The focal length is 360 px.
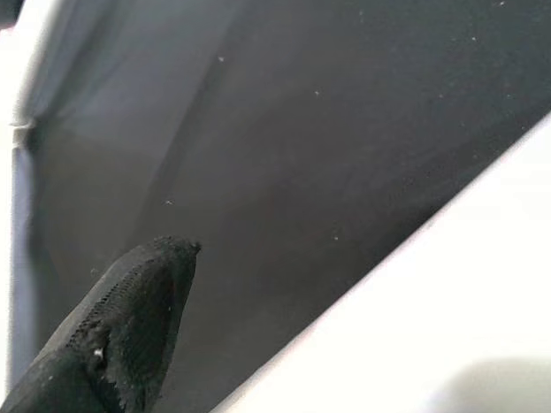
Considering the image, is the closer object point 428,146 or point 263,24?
point 428,146

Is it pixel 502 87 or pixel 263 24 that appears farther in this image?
pixel 263 24

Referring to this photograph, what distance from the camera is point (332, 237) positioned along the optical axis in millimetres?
174

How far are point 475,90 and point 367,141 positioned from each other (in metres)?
0.048

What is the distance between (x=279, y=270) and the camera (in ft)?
0.619

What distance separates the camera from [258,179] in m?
0.208

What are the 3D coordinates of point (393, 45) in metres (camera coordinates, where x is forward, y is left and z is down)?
(0.164, -0.054, -0.074)

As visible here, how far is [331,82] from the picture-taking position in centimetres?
18.3

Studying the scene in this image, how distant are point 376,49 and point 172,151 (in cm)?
16.0

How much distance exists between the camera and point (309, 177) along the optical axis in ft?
0.611

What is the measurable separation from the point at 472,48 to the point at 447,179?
0.054 meters

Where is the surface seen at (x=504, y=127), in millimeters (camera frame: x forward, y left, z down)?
(131, -84, -29)

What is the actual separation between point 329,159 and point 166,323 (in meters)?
0.123

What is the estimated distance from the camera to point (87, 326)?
0.063m

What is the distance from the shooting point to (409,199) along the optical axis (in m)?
0.151

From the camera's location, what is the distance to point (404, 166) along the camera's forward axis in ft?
0.507

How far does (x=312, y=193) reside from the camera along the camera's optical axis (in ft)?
0.603

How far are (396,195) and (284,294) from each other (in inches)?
2.94

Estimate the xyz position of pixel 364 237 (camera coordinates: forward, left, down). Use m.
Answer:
(0.162, -0.040, 0.014)

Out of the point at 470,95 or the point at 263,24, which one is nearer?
the point at 470,95

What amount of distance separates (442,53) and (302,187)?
87 mm
